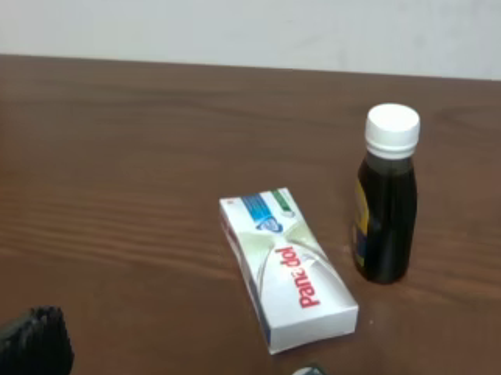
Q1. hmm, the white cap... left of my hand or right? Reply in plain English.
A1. Should be right.

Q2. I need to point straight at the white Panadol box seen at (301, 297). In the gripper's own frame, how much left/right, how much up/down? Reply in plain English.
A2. Shift 0.003 meters to the right and 0.122 meters down.

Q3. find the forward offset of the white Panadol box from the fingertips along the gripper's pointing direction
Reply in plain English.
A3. 0.142 meters.

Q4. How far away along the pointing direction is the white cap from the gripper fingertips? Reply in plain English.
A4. Approximately 0.186 meters.

